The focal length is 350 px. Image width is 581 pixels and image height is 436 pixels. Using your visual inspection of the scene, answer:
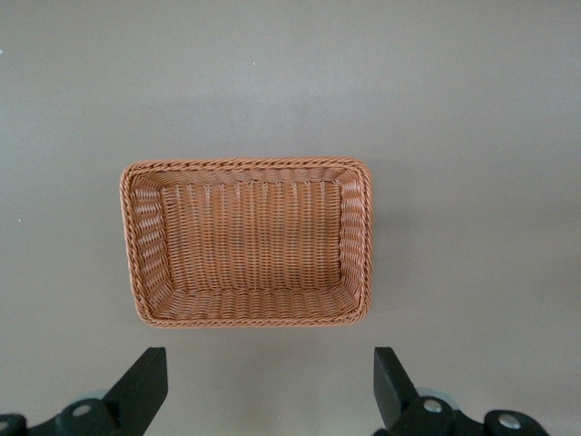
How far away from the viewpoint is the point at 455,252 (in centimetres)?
55.9

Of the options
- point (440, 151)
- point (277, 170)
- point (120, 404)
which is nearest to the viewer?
point (120, 404)

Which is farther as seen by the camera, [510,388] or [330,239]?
[510,388]

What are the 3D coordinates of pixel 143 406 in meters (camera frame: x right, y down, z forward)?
(-0.055, 0.068, 0.129)

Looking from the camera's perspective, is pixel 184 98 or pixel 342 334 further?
pixel 342 334

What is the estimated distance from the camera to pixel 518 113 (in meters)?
0.519

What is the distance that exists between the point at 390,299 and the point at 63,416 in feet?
1.731

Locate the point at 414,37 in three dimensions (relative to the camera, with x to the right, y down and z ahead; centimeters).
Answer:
(17.2, -26.2, 49.6)

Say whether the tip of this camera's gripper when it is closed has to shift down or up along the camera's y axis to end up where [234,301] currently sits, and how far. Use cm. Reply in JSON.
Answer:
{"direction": "down", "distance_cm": 6.2}

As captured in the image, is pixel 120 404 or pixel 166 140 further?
pixel 166 140

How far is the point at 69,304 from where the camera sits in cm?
56.8

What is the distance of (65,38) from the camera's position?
0.491 metres

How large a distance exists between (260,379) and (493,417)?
55.6 cm

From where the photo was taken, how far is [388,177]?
53.5 centimetres

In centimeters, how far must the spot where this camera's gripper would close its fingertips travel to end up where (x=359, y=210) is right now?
35.5

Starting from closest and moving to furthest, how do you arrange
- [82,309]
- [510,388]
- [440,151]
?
1. [440,151]
2. [82,309]
3. [510,388]

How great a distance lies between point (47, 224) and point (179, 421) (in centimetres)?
39.6

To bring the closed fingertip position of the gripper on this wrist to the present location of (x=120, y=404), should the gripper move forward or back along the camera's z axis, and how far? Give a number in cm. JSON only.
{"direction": "back", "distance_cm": 5.0}

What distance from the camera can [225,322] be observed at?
0.516 metres

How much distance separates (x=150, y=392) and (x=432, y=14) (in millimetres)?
563

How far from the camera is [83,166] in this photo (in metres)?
0.526

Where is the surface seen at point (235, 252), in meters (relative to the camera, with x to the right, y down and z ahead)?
(-0.091, 0.049, 0.555)

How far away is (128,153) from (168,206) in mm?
97

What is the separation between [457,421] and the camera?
10.0 centimetres

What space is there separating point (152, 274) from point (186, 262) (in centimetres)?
5.5

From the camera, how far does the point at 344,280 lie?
554 mm

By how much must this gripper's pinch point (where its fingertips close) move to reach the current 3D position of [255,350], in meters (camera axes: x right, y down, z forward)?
(-0.053, 0.152, 0.424)
